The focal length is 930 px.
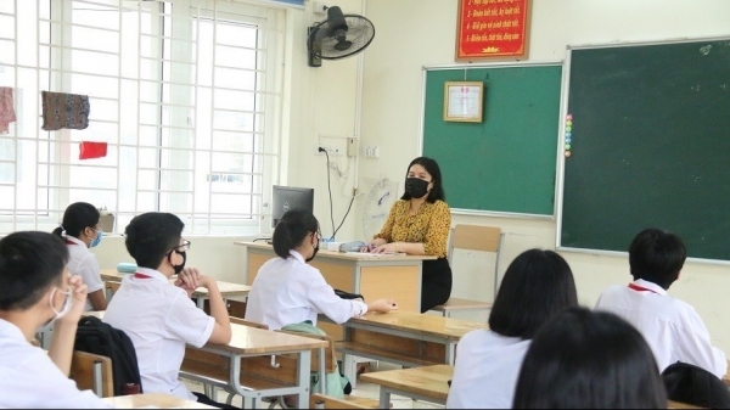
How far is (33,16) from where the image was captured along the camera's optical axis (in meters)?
6.38

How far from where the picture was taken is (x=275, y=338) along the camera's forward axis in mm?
3520

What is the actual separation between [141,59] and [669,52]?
12.2ft

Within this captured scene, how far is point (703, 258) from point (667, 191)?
0.50 metres

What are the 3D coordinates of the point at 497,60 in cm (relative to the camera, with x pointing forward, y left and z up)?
(711, -101, 110)

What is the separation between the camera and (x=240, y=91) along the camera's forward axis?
7613 mm

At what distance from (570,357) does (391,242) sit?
16.9 ft

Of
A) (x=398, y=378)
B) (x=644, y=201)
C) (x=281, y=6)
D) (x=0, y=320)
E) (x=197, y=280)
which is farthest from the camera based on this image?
(x=281, y=6)

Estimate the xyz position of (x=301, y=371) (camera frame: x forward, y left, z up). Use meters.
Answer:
(3.55, 0.24, -0.63)

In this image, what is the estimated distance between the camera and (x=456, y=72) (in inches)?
291

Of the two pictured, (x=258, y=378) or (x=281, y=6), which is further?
(x=281, y=6)

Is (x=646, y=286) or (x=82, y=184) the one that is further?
(x=82, y=184)

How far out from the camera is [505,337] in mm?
2363

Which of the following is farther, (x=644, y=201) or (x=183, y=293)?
(x=644, y=201)

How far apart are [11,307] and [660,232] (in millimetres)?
2223

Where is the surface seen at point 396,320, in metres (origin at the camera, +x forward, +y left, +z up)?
(4.20, -0.14, -0.52)

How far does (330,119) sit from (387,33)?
88cm

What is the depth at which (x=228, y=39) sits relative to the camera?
7508 mm

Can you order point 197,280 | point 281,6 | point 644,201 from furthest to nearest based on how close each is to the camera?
point 281,6 > point 644,201 > point 197,280

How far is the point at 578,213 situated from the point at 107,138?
3432 mm

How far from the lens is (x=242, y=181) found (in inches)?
304

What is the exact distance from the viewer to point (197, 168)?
7375 mm

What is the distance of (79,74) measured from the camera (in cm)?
666
